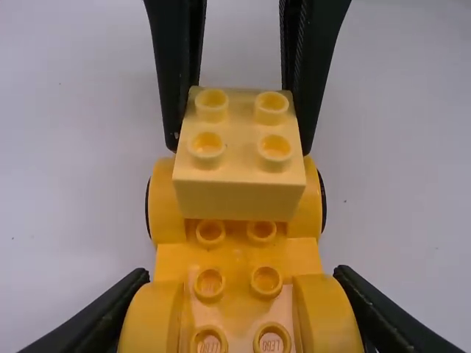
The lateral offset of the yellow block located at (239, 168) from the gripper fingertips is 0.1 centimetres left.
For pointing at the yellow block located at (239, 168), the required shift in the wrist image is up.
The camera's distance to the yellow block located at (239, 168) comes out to 7.1 centimetres.
